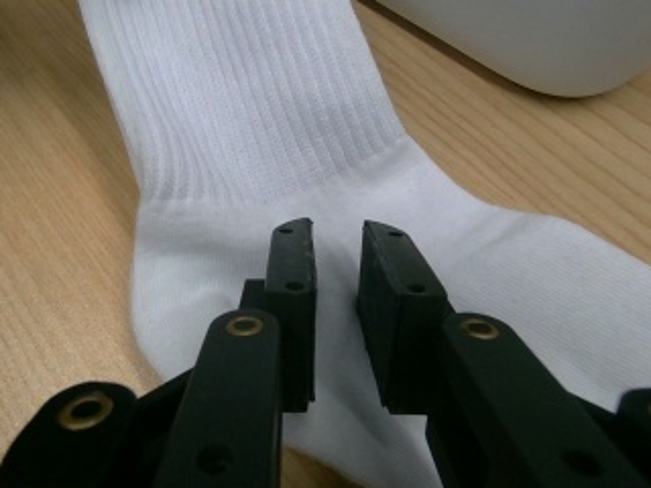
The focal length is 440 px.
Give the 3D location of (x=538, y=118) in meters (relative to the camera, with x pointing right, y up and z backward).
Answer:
(0.069, 0.041, -0.146)

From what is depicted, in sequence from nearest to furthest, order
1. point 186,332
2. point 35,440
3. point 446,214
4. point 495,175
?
point 35,440, point 186,332, point 446,214, point 495,175

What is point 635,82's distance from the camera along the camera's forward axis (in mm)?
155

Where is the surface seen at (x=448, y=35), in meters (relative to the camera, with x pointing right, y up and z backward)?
(0.041, 0.070, -0.150)

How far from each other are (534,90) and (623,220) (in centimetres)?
5.2

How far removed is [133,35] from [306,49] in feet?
0.17

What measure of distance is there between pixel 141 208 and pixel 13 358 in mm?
49

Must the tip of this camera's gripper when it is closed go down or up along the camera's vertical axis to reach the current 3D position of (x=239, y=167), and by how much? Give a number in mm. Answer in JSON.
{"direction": "up", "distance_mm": 27}

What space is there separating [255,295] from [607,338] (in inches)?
3.51

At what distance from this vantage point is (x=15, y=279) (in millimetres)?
113

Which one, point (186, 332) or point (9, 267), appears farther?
point (9, 267)

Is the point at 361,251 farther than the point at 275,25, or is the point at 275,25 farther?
the point at 275,25

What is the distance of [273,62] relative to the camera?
0.13 m

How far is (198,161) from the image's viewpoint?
0.385 ft

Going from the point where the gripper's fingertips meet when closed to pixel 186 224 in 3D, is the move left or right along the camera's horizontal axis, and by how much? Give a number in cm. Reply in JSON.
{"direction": "left", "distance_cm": 3.7}

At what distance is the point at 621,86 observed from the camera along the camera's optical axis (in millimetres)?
154

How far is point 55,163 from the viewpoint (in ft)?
0.43

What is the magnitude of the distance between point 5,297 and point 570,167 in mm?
165

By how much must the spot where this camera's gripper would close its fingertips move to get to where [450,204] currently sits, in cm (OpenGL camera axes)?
(3.0, 1.7, -0.5)

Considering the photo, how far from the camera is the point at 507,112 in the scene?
0.15m

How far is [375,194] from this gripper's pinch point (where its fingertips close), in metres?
0.02

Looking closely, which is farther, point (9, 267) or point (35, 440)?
point (9, 267)

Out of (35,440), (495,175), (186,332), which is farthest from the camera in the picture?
(495,175)

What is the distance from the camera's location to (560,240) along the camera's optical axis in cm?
12.3

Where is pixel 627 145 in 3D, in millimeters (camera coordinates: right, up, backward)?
(94, 31, -143)

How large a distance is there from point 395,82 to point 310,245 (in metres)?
0.09

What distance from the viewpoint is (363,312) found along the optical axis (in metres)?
0.09
